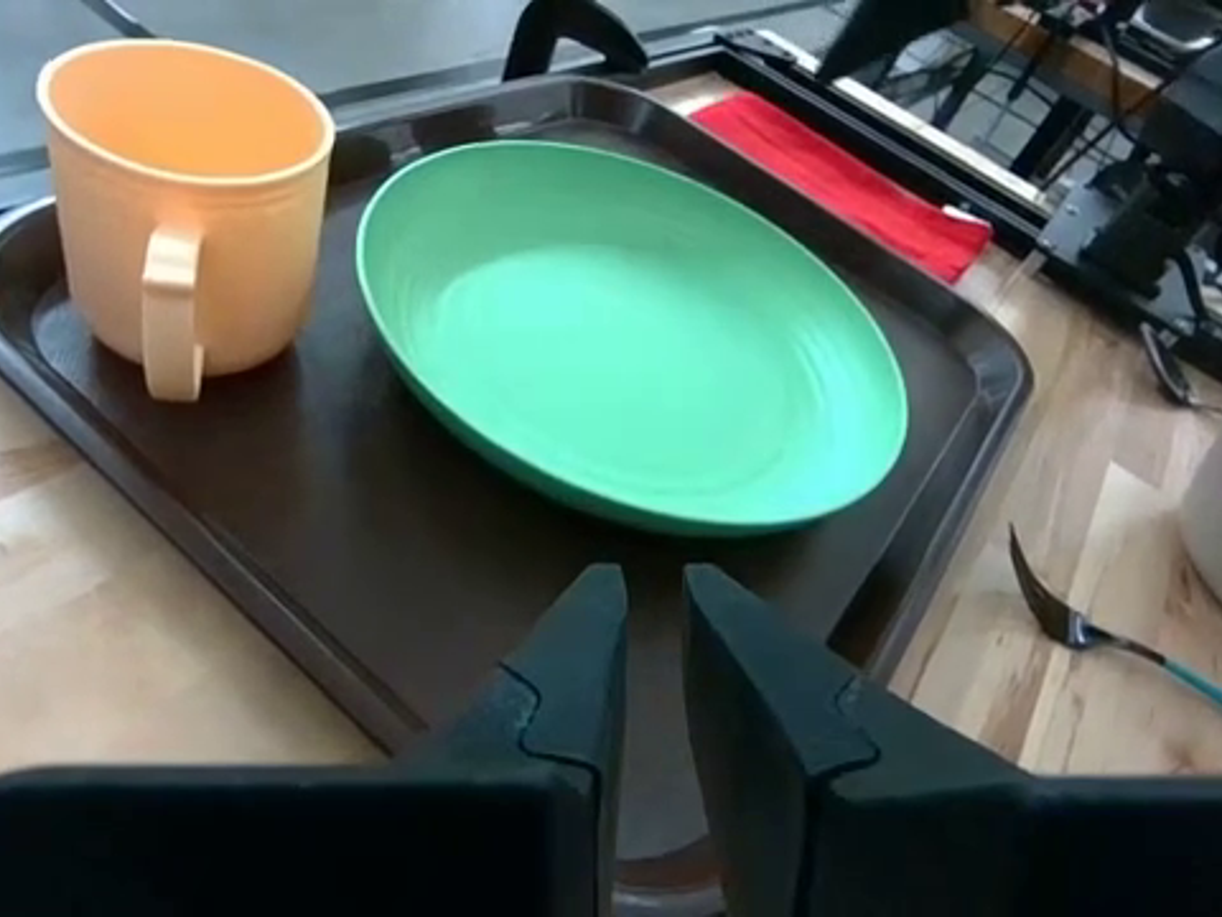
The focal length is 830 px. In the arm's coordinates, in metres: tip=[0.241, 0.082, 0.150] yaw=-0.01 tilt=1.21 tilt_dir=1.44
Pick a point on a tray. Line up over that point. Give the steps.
Tray: at (528, 551)
Where the gripper would land: below the image
Error right in the image ≈ 0.013 m
Error up in the image ≈ 0.137 m
Image right, in the arm's axes = (cos(yaw), sin(yaw)) = (cos(-0.01), sin(-0.01)) = (1.000, -0.010)
Image up, in the arm's axes = (-sin(yaw), cos(yaw)) = (0.010, 1.000)
Move = error right * image right + error up * image up = 0.013 * (1.000, -0.010) + 0.137 * (0.010, 1.000) = (0.014, 0.137) m
Goal = tip + move = (0.241, 0.082) + (0.014, 0.137) = (0.255, 0.219) m
Length of the move = sqrt(0.014^2 + 0.137^2) = 0.138 m
Lined up before the move (within 0.02 m)? 0.138 >= 0.02, so no
